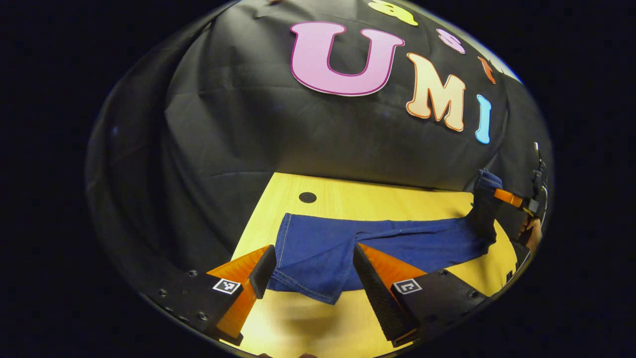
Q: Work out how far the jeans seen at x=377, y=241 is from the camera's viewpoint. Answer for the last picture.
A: Approx. 35.4 cm.
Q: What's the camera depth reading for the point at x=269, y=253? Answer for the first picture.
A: Approx. 12.6 cm.
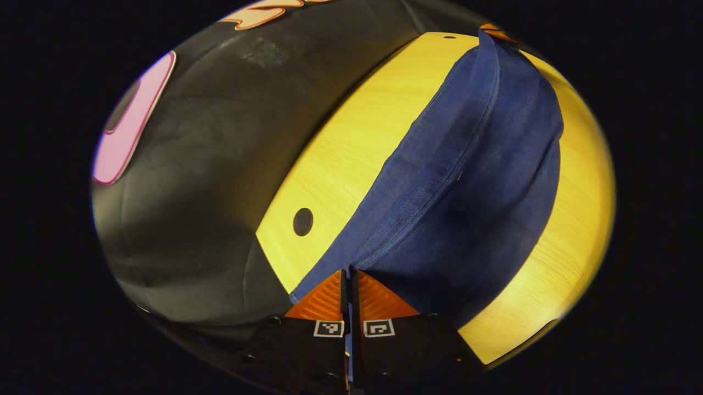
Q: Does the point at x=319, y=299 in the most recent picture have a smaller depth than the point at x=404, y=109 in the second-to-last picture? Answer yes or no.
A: Yes.
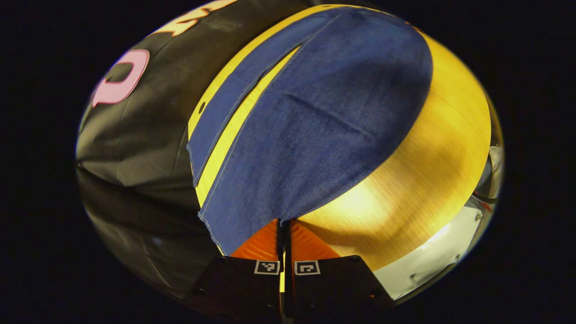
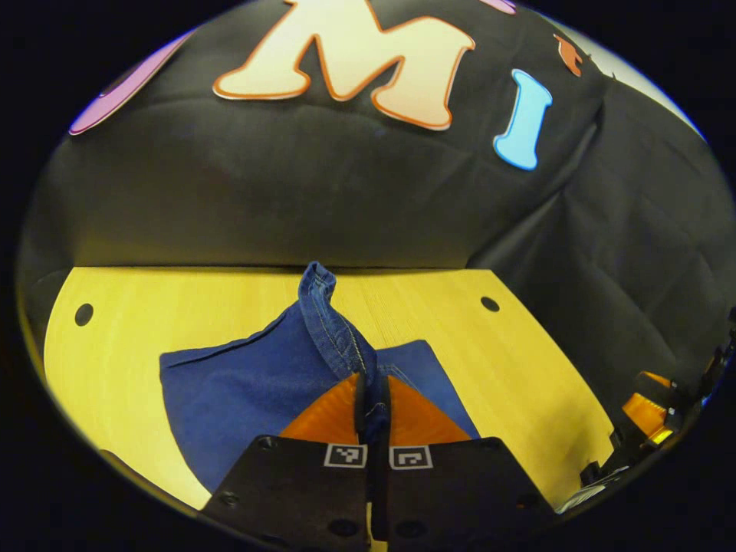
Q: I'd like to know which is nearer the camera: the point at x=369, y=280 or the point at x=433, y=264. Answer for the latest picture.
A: The point at x=369, y=280.
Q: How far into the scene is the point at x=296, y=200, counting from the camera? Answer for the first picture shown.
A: Approx. 48.0 cm.
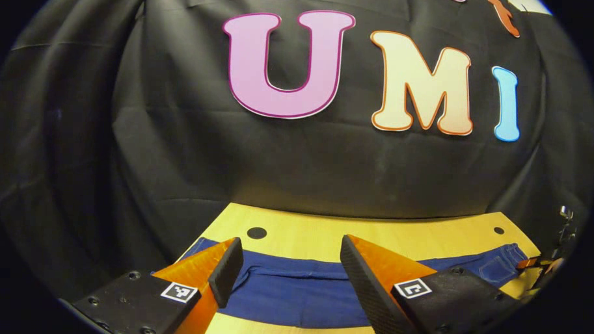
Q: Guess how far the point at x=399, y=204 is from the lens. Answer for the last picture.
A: Approx. 59.7 cm.
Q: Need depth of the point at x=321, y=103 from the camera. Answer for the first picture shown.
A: Approx. 42.6 cm.
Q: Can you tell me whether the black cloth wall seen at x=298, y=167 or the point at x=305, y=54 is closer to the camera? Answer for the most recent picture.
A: The point at x=305, y=54.
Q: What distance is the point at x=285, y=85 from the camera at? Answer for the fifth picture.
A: Approx. 48.4 cm.
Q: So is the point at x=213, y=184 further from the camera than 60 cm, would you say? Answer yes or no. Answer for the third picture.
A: No.
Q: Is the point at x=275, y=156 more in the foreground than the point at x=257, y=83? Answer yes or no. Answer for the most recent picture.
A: No.
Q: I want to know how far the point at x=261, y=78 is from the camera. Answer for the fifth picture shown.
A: Approx. 47.6 cm.
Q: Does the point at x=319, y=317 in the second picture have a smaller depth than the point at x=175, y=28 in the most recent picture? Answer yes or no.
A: Yes.
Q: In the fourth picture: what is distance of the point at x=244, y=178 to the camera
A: Approx. 28.9 cm.
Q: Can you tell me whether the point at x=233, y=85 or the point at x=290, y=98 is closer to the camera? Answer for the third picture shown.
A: The point at x=290, y=98.
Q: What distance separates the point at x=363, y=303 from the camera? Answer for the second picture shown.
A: Approx. 8.4 cm.
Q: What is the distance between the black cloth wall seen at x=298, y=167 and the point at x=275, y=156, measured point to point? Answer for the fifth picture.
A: Approx. 7.4 cm.
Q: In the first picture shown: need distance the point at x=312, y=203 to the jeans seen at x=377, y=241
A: Approx. 22.7 cm.
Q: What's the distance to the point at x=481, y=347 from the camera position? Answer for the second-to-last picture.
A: Approx. 41.0 cm.
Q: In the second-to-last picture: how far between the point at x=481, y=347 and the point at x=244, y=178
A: Approx. 51.1 cm.
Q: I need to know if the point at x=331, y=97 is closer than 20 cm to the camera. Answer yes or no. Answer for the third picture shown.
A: Yes.
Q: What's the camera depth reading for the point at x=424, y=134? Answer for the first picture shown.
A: Approx. 47.1 cm.
